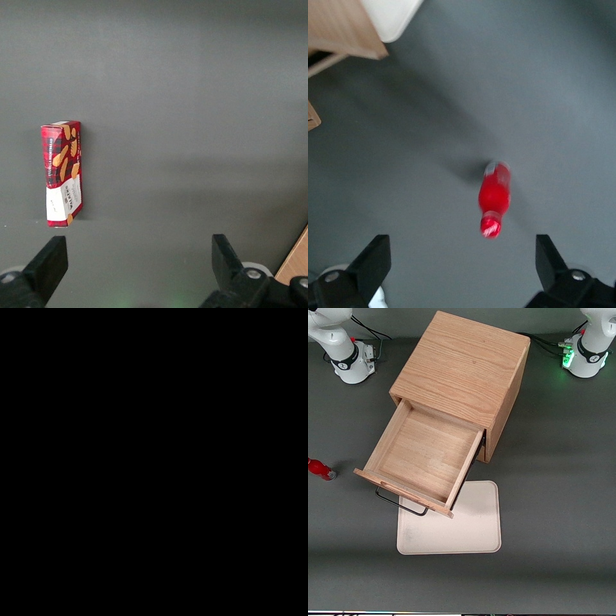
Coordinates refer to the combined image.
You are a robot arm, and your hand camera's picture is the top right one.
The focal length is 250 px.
In order to align with the small red bottle seen at [493, 199], should the arm translate left or right? Format: JSON
=> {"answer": "right"}
how much further forward from the fingertips to the small red bottle seen at [493, 199]
I need it in cm. Format: JSON
=> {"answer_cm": 21.5}
